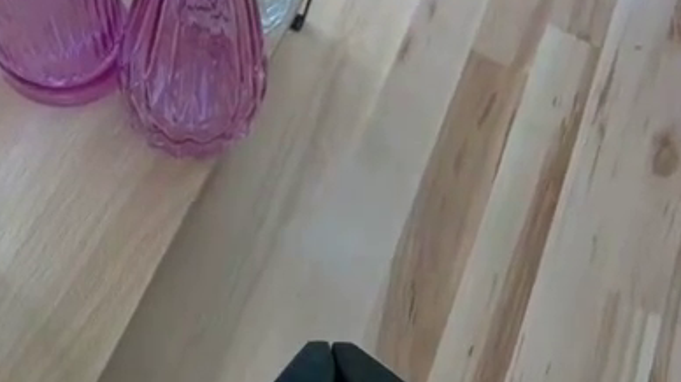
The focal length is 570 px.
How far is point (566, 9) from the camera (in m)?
0.398
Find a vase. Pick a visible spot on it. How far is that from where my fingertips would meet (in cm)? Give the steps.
Where the fingertips would meet: pixel (336, 369), depth ≈ 11.0 cm
Vase: pixel (193, 51), depth ≈ 22.2 cm
Forward = object depth - fingertip depth = 22.2 - 11.0 = 11.2 cm
Right of the fingertips ≈ -4.5 cm
Down from the fingertips ≈ -10.5 cm
Distance = sqrt(forward^2 + right^2 + down^2) = sqrt(11.2^2 + (-4.5)^2 + (-10.5)^2) = 16.0 cm
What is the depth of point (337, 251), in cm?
32.7
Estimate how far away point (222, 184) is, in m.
0.324
